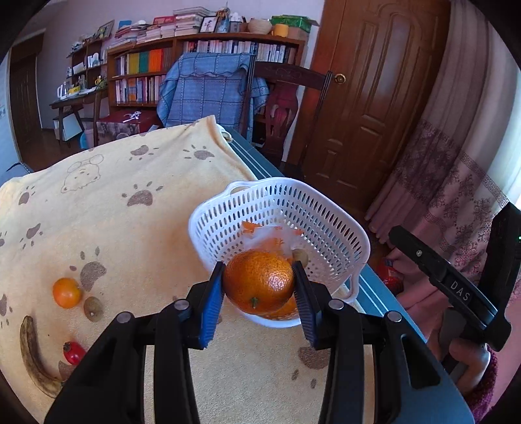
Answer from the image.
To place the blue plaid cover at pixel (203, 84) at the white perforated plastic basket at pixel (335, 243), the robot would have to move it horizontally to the right in the image.
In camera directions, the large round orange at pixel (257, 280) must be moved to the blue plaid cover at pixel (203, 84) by 11.8 inches to the left, 29.2 inches up and 31.6 inches forward.
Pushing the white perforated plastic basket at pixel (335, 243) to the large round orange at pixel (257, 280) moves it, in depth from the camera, closer
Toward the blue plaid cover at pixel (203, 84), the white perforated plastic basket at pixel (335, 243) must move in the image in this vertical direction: up.
